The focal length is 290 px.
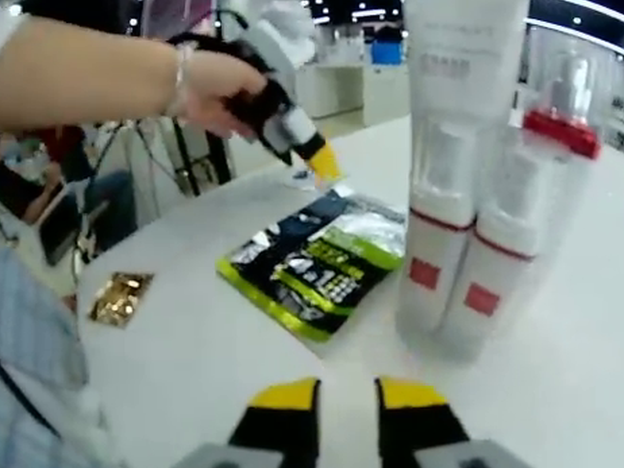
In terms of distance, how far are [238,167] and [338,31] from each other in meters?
3.247

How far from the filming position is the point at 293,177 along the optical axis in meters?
0.349

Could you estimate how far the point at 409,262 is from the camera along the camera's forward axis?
12.9 centimetres

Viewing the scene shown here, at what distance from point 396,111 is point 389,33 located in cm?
209.0

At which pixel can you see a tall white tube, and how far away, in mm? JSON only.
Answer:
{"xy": [455, 122], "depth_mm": 104}

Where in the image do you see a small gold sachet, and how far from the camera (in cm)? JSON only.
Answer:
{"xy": [119, 297], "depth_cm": 21.5}

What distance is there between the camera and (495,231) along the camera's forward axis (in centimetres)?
9.0

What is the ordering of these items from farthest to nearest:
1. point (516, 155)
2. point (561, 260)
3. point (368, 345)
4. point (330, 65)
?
point (330, 65)
point (561, 260)
point (368, 345)
point (516, 155)

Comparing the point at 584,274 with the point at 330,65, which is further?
the point at 330,65

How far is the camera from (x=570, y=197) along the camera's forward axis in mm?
79

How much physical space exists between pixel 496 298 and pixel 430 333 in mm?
57

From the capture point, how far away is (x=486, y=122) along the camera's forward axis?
9.6 cm

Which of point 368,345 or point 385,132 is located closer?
point 368,345

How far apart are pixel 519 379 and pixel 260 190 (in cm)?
31.1

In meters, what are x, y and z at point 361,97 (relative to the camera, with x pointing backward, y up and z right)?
(-3.232, 1.715, 0.566)

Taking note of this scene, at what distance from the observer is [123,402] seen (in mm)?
134

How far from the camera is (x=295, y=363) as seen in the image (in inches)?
6.02

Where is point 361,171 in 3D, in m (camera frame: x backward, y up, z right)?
(-0.342, 0.077, 0.059)

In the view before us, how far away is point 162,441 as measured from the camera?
11.4cm

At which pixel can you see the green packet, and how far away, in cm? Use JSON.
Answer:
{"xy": [314, 270], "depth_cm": 20.6}

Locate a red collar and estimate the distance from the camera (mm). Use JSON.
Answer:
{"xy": [562, 134], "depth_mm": 72}
